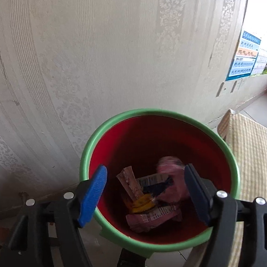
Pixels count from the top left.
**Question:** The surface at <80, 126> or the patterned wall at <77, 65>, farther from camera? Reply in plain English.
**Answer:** The surface at <80, 126> is more distant.

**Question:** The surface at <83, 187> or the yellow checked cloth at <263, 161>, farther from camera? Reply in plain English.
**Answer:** The yellow checked cloth at <263, 161> is more distant.

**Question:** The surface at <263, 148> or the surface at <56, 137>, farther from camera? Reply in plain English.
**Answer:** The surface at <56, 137> is more distant.

